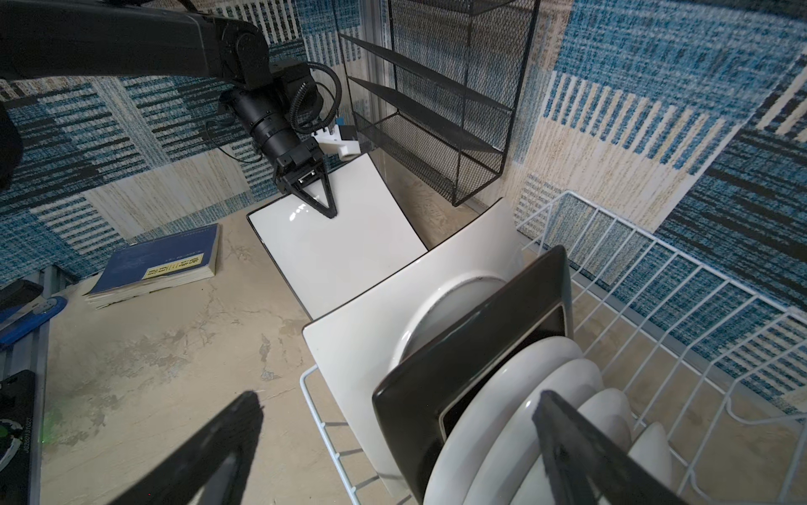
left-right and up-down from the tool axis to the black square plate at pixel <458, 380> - right: 4 centimeters, down: 7 centimeters
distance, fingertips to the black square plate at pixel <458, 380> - 11 centimeters
